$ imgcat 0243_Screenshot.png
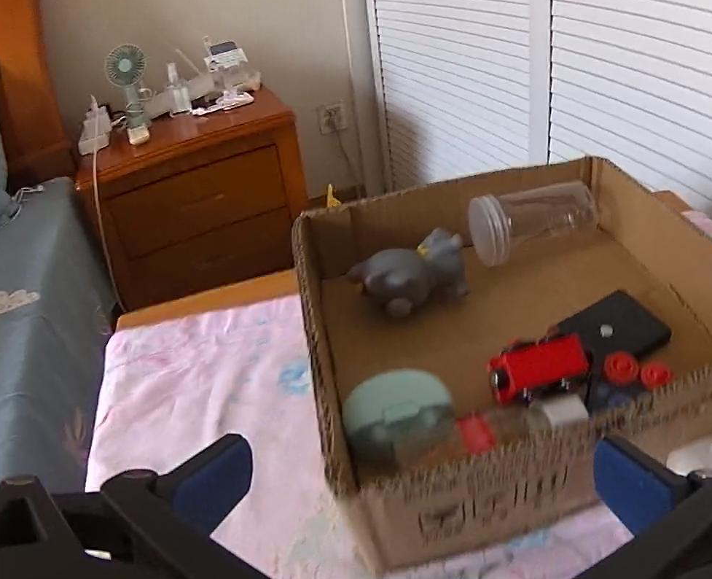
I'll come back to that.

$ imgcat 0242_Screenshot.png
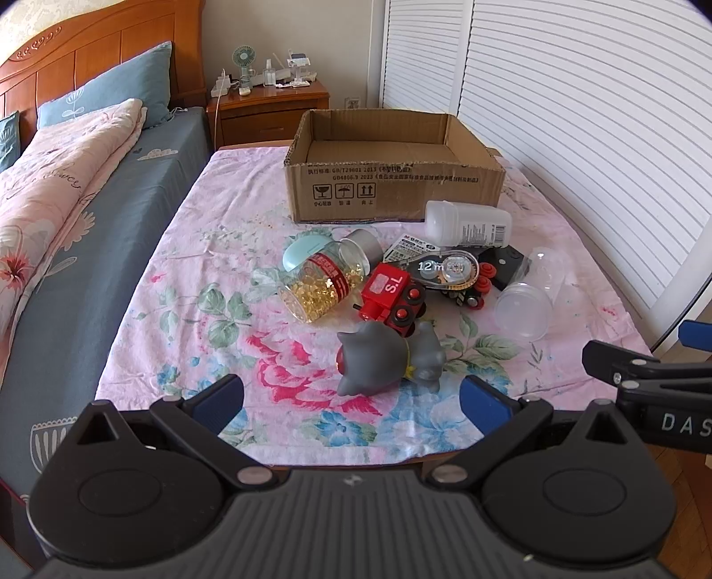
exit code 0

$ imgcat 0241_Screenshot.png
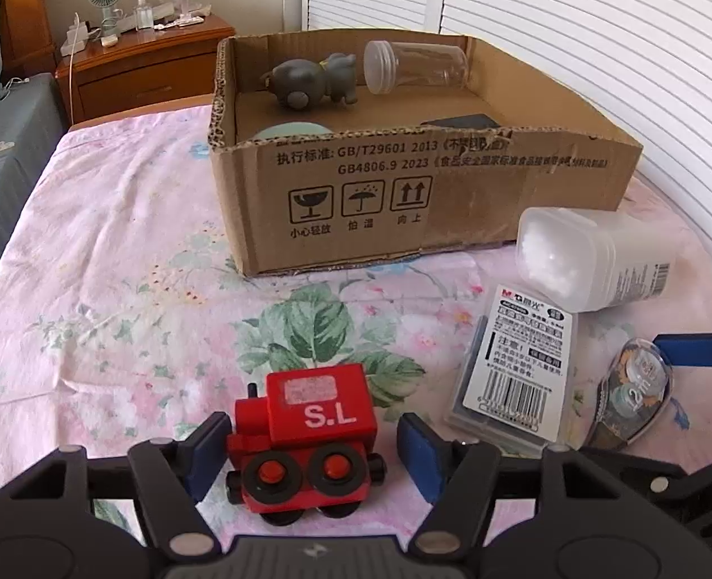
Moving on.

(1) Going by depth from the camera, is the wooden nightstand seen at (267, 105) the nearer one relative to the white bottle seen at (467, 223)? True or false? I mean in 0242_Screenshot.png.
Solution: False
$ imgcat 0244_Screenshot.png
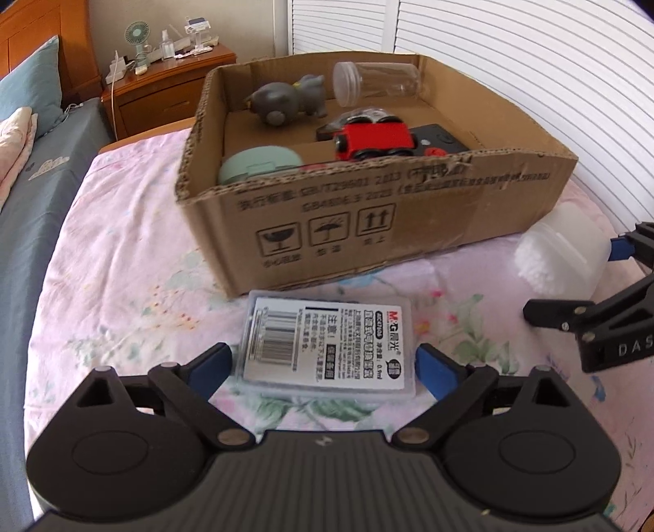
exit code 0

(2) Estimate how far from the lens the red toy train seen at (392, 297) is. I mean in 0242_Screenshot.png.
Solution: 265 mm
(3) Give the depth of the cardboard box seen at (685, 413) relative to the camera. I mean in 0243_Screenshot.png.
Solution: 211 mm
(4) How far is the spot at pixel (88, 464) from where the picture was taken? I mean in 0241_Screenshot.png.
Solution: 75 mm
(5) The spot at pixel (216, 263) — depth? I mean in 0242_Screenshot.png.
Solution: 335 mm
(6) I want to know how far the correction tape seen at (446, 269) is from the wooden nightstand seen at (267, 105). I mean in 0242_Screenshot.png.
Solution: 1122 mm
